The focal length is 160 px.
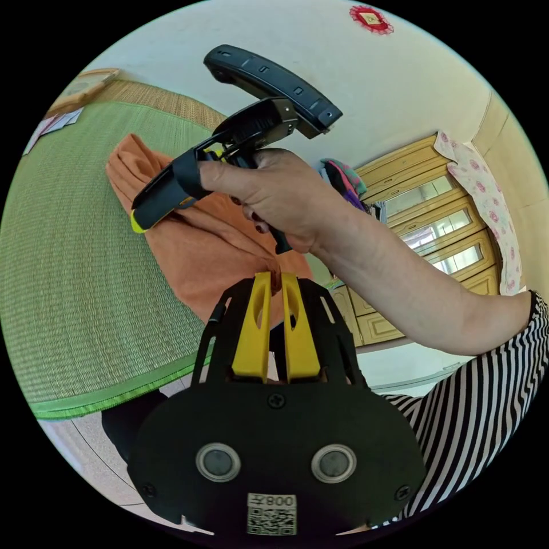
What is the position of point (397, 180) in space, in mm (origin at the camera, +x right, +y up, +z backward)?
(1420, 1147, -1337)

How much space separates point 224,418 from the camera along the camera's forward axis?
0.040 meters

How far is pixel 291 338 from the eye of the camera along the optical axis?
7.7 cm

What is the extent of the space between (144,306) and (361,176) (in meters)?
2.304

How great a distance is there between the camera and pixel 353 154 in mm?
1376

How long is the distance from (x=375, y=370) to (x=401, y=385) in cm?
49.4

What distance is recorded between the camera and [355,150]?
4.299 feet

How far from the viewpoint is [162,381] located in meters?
0.185

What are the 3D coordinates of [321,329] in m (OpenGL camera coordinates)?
(0.024, -0.026, -0.080)

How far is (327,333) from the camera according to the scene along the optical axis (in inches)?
3.06

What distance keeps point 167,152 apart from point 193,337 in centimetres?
51.6

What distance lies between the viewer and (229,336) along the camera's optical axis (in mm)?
76

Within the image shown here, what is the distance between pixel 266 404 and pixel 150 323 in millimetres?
260

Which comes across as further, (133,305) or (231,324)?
(133,305)

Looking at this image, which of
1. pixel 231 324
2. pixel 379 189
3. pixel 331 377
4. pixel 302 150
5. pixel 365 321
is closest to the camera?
pixel 331 377

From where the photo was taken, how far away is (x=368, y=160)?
1505mm

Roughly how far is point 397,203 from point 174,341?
2.233 m

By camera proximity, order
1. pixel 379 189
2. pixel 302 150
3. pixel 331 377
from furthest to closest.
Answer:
pixel 379 189, pixel 302 150, pixel 331 377

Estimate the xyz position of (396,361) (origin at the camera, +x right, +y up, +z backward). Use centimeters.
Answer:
(152.3, -104.1, -152.4)

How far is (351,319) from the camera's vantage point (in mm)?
1935

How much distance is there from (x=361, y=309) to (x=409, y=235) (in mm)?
1075

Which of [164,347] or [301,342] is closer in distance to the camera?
[301,342]

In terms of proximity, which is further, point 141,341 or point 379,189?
point 379,189
